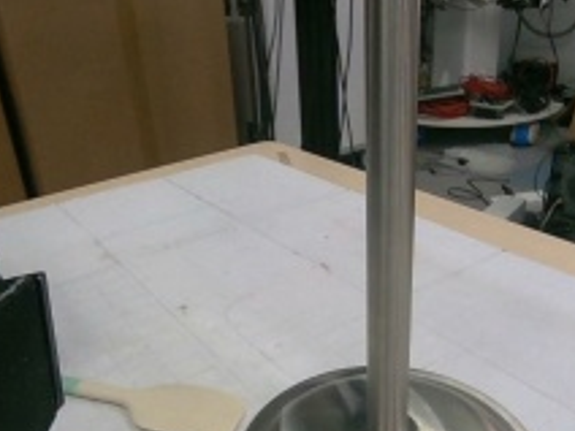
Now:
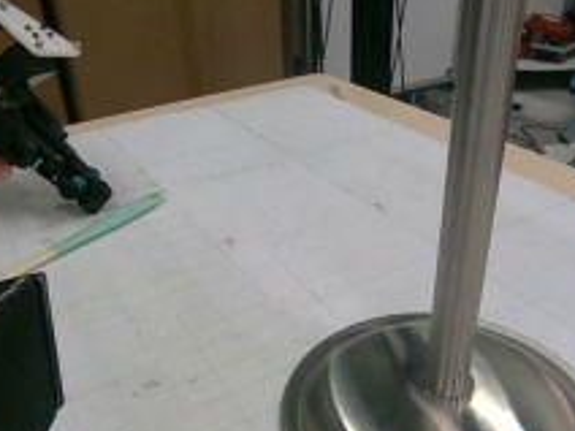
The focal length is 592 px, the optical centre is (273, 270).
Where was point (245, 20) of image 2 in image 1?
[198, 91]
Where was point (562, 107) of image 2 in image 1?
[504, 159]
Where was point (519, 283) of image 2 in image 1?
[456, 331]
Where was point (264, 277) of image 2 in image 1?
[217, 340]
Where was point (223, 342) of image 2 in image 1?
[178, 406]
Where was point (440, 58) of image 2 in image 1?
hidden
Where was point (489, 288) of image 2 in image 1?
[429, 338]
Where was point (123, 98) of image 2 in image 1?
[80, 170]
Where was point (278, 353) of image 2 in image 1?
[231, 413]
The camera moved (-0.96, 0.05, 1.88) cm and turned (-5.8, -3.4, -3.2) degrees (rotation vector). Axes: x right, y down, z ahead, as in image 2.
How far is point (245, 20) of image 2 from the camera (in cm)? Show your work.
In image 1: (198, 91)
Lens distortion: small
Without the rotation = (198, 91) rotated by (5.8, 3.4, 3.2) degrees = (243, 21)
Parallax in x = 243 - 245 = -2 px, too small to triangulate
Depth by eye ≈ 201.2 cm
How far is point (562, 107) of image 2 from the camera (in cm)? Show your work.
In image 1: (504, 159)
Lens distortion: small
Without the rotation = (504, 159) rotated by (5.8, 3.4, 3.2) degrees = (560, 107)
Parallax in x = 560 - 562 = -2 px, too small to triangulate
Depth by eye ≈ 277.9 cm
